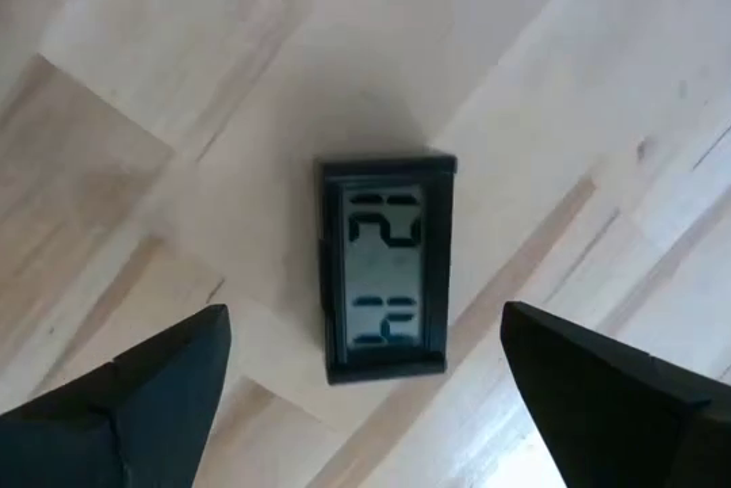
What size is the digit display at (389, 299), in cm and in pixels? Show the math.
True span ≈ 6.0 cm
Opposite edges: (386, 157), (392, 378)
Apparent span = √((392 − 386)² + (378 − 157)²) = 221 px
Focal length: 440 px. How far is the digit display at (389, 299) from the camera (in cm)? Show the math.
Depth = focal length × true span ÷ apparent span = 440 × 6.0 ÷ 221 = 11.9 cm
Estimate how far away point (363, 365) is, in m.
0.121
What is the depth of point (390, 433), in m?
0.146
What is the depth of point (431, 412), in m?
0.146
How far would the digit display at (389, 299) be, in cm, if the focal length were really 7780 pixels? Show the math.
Depth = focal length × true span ÷ apparent span = 7780 × 6.0 ÷ 221 = 211.2 cm
